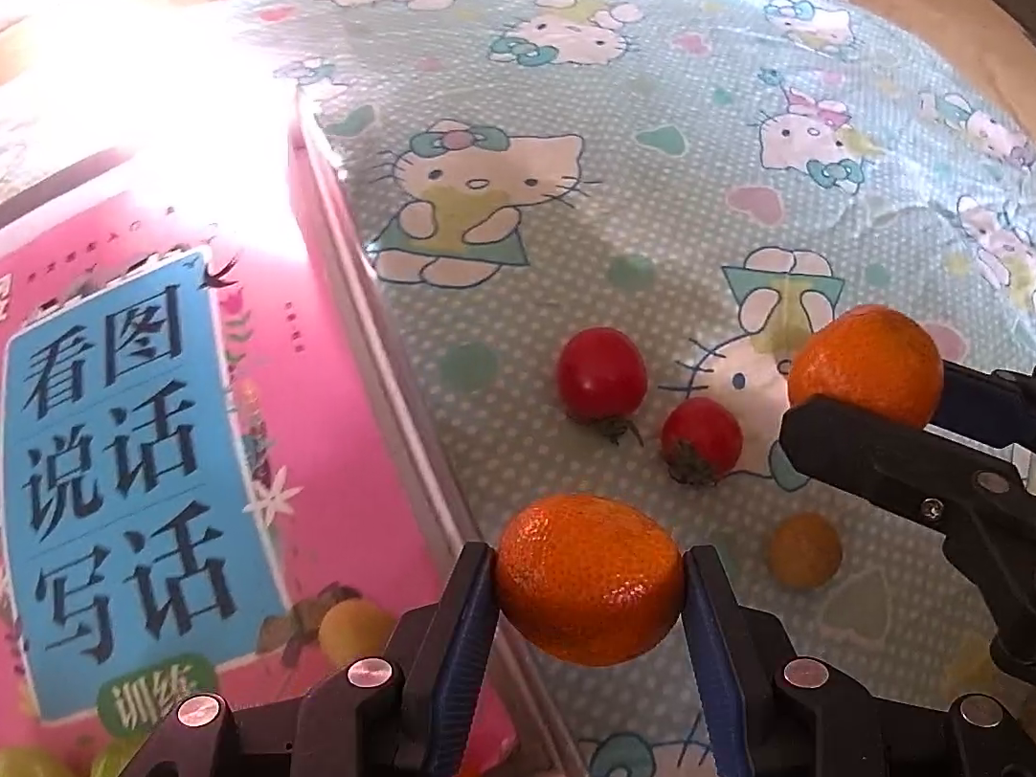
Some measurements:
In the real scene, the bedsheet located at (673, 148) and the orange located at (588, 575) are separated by 25.7 cm, point to point.
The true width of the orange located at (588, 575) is 3.6 cm.
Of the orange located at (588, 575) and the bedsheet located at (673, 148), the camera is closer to the orange.
